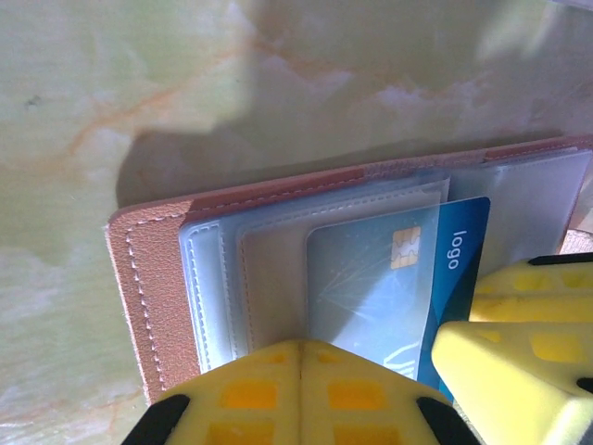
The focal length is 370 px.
Q1. does pixel (436,398) sit closer to the lens than pixel (478,14) does
True or false?
A1. True.

Q2. how far is it the blue credit card seen at (389,286) to pixel (461,286)
Measure in m. Leave out the unit.
A2. 0.025

Q3. What's the distance to the blue credit card seen at (389,286) from the camera position, in m? Leave out the unit.
A3. 0.100

Q4. distance from camera to pixel (112,143), in m? Leave out the unit.
A4. 0.065

Q5. Where along the depth axis is pixel (461,286), counting from the camera, in m? Leave out the unit.
A5. 0.107

Q6. I'm trying to tell which is farther from the camera, pixel (132,138) or pixel (513,271).
A6. pixel (513,271)

Q7. Depth estimate for pixel (277,379), please. Measure in m. Leave out the unit.
A7. 0.070

